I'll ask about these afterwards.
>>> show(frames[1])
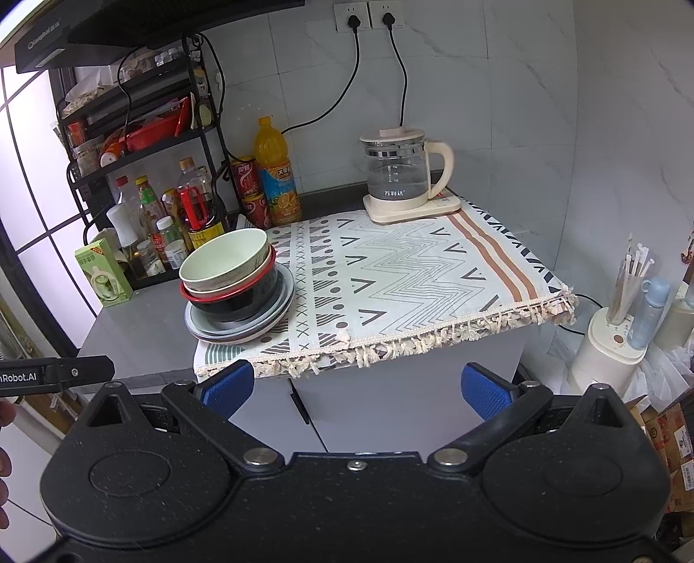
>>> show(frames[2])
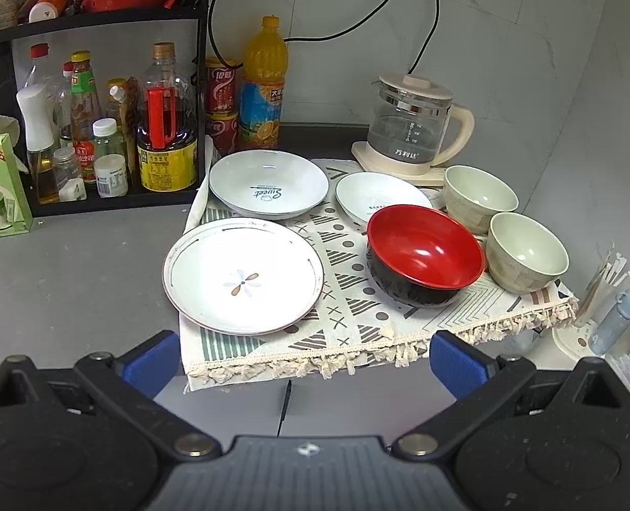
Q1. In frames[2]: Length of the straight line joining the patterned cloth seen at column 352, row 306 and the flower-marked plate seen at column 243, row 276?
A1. 14.2 centimeters

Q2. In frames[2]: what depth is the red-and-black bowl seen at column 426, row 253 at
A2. 53.4 centimeters

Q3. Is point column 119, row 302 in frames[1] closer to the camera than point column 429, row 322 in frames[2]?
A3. no

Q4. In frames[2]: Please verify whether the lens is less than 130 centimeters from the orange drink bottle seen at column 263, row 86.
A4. yes

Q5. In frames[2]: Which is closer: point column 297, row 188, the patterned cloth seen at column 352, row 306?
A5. the patterned cloth seen at column 352, row 306

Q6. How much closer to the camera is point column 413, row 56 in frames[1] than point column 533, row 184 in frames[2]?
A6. 50.6 centimeters

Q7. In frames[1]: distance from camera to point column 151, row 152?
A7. 52.1 centimeters

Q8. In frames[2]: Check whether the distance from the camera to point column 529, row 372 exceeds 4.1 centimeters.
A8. yes

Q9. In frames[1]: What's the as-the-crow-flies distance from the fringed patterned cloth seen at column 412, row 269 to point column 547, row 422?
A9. 49.4 centimeters

